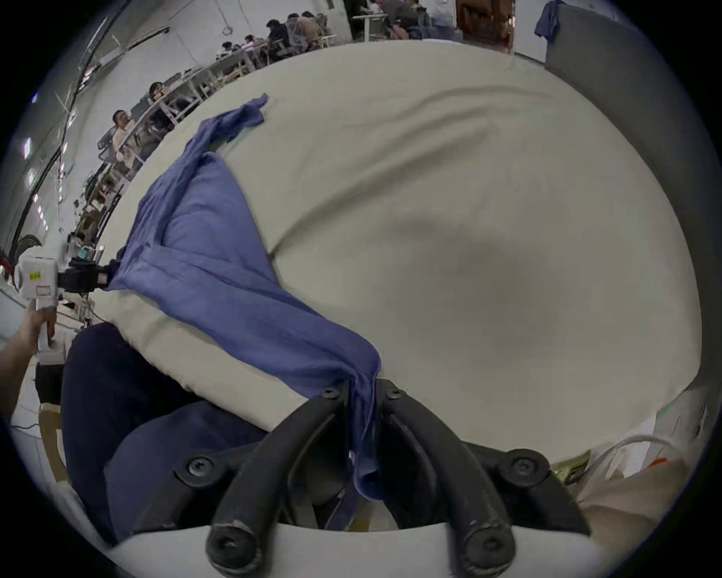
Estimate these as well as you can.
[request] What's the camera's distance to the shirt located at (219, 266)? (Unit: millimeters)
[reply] 141 mm
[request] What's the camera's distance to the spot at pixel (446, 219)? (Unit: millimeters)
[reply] 155 mm
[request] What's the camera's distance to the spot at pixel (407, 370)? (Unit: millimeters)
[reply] 126 mm
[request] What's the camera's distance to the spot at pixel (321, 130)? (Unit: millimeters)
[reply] 230 mm
